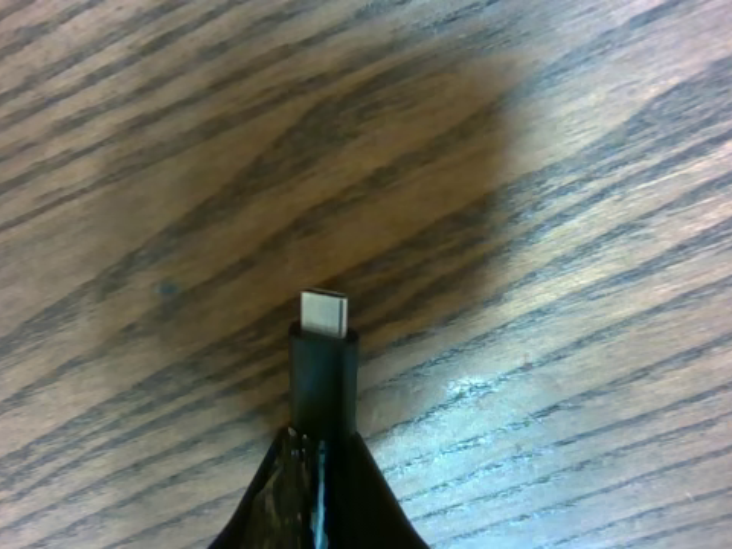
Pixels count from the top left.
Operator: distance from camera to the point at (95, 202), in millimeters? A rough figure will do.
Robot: The point at (95, 202) sits 81 millimetres from the camera.
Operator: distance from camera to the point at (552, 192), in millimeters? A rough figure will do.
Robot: The point at (552, 192) sits 81 millimetres from the camera.
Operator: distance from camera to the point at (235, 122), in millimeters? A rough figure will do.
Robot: The point at (235, 122) sits 77 millimetres from the camera.
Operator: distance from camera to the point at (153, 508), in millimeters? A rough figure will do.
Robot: The point at (153, 508) sits 103 millimetres from the camera.
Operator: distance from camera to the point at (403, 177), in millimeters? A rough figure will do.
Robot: The point at (403, 177) sits 80 millimetres from the camera.
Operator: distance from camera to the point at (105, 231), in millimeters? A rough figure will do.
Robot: The point at (105, 231) sits 83 millimetres from the camera.
